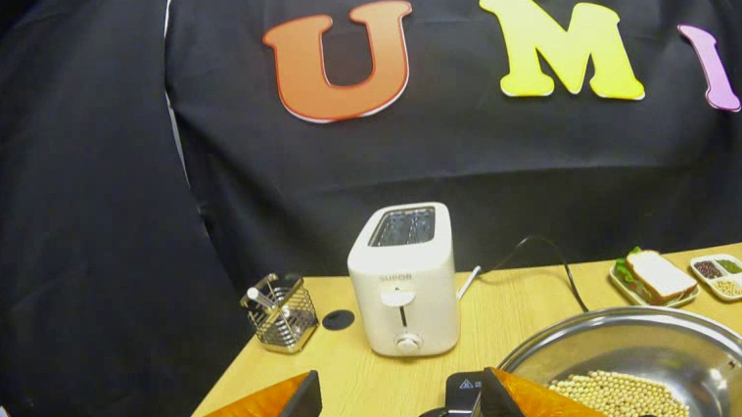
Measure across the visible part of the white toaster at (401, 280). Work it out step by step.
Actual span ≈ 10.7 cm
Edges: (353, 285), (454, 276)
Span in the image = √((454 - 353)² + (285 - 276)²) = 101 px
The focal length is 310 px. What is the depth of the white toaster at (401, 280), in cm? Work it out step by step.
Depth = focal length × actual span / span in the image = 310 × 10.7 / 101 = 32.8 cm
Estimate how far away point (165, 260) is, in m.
0.487
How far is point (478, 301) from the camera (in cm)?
47.3
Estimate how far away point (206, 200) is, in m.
0.577
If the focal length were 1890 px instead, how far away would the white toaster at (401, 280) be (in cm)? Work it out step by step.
Depth = focal length × actual span / span in the image = 1890 × 10.7 / 101 = 200.2 cm
